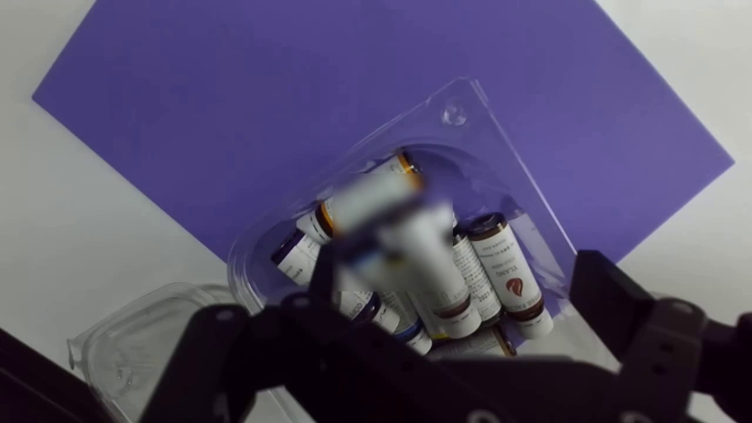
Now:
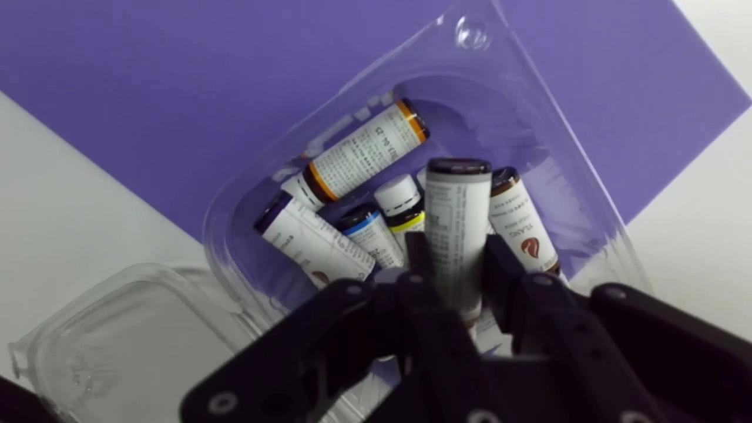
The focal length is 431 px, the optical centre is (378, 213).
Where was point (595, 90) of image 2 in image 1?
[581, 146]
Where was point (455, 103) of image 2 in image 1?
[451, 155]
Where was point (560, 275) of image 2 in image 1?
[544, 311]
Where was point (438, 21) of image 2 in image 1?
[427, 102]
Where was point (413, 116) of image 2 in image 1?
[411, 168]
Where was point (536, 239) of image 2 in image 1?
[520, 280]
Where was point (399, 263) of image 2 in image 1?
[395, 293]
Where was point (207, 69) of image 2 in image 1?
[239, 119]
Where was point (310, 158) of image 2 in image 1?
[322, 200]
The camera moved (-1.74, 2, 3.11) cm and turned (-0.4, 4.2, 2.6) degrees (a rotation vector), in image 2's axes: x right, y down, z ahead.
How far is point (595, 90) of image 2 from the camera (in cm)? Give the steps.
Same point in image 1: (581, 146)
Lens distortion: small
With the camera's turn undone = (581, 146) rotated by (0.4, -4.2, -2.6) degrees = (541, 137)
Parallax in x = 541 - 595 = -54 px
Pixels from centre = 541 - 378 = 163 px
Depth = (focal length · move right - pixels from centre · move ahead) / parallax = (431 · (-1.74) - 163 · 3.11) / (-54) = (-749.94 - 506.93) / (-54) = -1256.87 / (-54) = 23.3 cm
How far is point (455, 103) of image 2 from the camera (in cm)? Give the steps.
Same point in image 1: (451, 155)
Lens distortion: small
With the camera's turn undone = (451, 155) rotated by (0.4, -4.2, -2.6) degrees = (416, 150)
Parallax in y = 150 - 103 = 47 px
Pixels from centre = 150 - 213 = -63 px
Depth = (focal length · move down - pixels from centre · move ahead) / parallax = (431 · 2 - (-63) · 3.11) / 47 = (862 - (-195.93)) / 47 = 1057.93 / 47 = 22.5 cm
